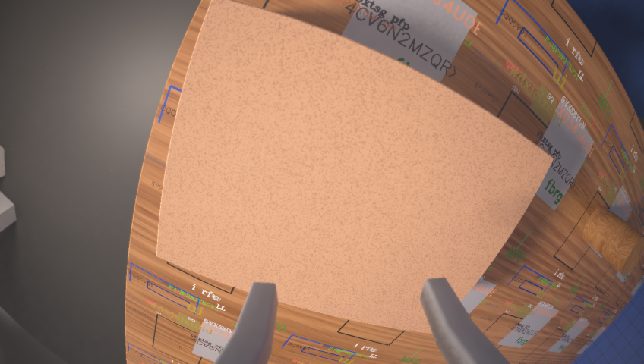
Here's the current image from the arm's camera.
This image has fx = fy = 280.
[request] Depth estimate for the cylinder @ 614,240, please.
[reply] About 0.184 metres.
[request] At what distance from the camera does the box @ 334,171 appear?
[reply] About 0.144 metres.
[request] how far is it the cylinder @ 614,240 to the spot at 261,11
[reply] About 0.381 metres.
